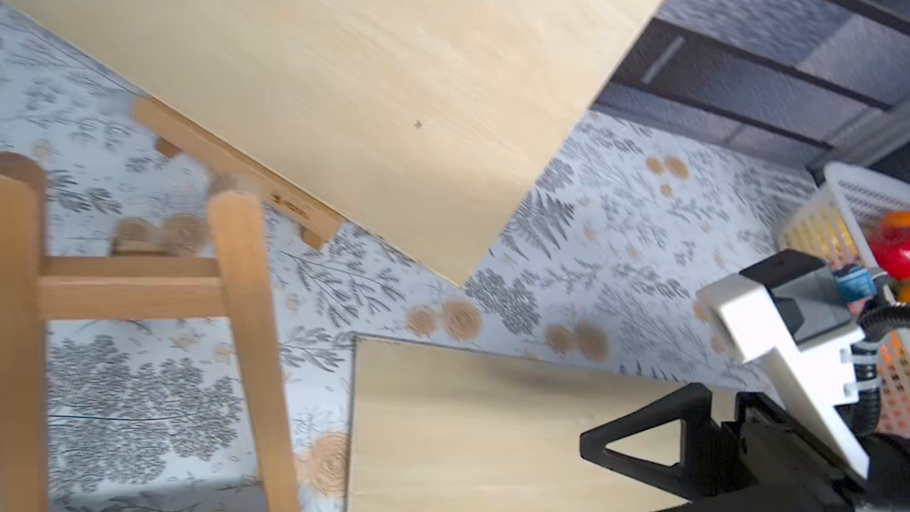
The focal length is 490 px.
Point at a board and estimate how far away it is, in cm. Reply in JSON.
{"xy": [384, 11], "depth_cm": 32.8}
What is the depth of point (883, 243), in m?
0.581
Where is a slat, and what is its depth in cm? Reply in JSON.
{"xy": [120, 286], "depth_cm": 17.6}
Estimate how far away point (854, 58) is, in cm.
65.8
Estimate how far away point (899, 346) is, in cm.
51.0
